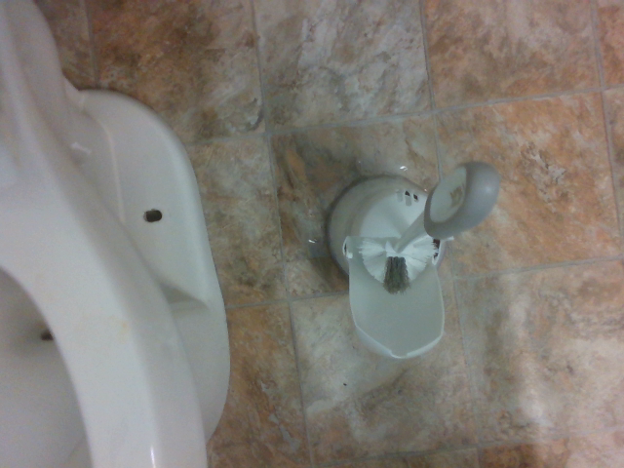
**Question:** Estimate the distance that separates point (230, 242) and the round holder @ (390, 313). No need to be exact. Tell me briefly.
**Answer:** About 0.23 metres apart.

**Question:** Compute the norm of the vector from point (69, 121) to point (545, 431). No need to be exact. Tell me briefly.
**Answer:** Best guess: 0.62 metres.

**Question:** depth of point (230, 242)
No need to be exact. Tell me briefly.
**Answer:** Approximately 0.69 metres.

**Question:** If you stretched a string from point (324, 150) straight to point (607, 101), how long would it be? No need to be exact. Tell me briefly.
**Answer:** About 0.32 metres apart.

